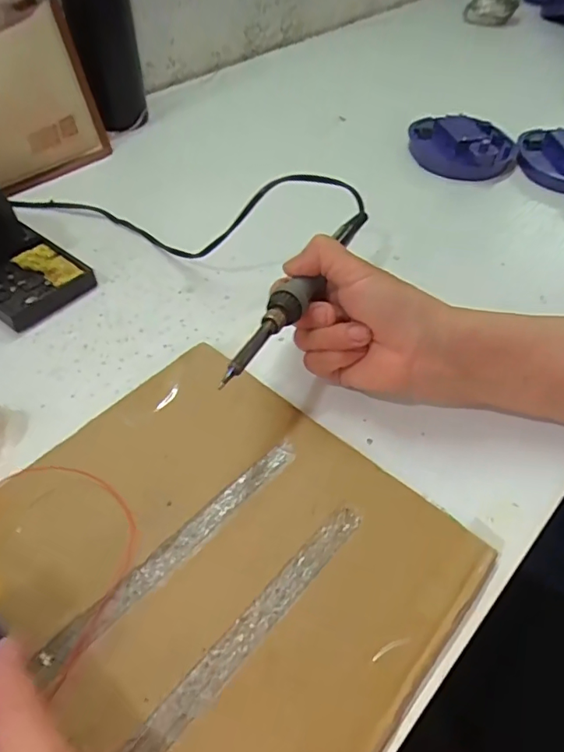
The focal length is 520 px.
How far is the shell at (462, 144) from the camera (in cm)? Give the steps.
Edges: (408, 148), (516, 148)
True span across the view ≈ 11.2 cm
Span in the image = 516 - 408 = 108 px
Depth = focal length · true span / span in the image = 520 · 11.2 / 108 = 53.9 cm
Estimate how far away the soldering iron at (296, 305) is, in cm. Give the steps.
Edges: (363, 212), (221, 387)
True span across the view ≈ 14.2 cm
Span in the image = √((363 - 221)² + (387 - 212)²) = 225 px
Depth = focal length · true span / span in the image = 520 · 14.2 / 225 = 32.8 cm
